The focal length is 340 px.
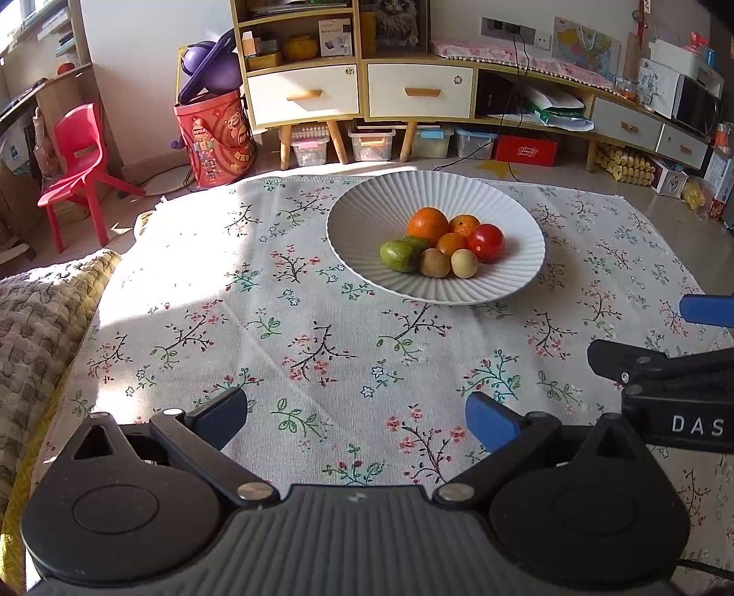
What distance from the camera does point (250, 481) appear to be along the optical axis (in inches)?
2.51

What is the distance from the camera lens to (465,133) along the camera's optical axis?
44.29 inches

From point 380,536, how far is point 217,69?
1288 mm

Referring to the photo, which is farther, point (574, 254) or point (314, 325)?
point (574, 254)

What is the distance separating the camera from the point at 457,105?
988mm

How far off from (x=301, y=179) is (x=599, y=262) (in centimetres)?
39.9

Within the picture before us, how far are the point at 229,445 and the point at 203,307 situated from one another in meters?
0.141

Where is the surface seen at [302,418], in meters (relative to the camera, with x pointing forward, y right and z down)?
(0.229, -0.038, 0.073)

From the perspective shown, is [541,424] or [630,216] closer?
[541,424]

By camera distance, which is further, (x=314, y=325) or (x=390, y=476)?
(x=314, y=325)

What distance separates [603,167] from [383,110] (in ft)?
3.672

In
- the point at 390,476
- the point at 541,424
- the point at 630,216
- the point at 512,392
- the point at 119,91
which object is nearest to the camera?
the point at 541,424

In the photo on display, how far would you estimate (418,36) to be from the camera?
3.187 ft

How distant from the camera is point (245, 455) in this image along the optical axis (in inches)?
8.29

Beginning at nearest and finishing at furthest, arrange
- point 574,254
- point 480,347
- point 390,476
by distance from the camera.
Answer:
1. point 390,476
2. point 480,347
3. point 574,254

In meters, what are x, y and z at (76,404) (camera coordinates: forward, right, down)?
(0.223, -0.252, 0.082)

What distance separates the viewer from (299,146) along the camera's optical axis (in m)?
1.136

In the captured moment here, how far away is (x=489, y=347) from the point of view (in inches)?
10.23

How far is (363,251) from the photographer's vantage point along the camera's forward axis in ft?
1.004

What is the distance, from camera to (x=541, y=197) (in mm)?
427

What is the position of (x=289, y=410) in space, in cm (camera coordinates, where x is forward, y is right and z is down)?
(23.4, -4.8, 6.9)

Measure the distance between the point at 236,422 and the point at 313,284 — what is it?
20.6 cm

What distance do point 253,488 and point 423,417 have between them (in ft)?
0.601
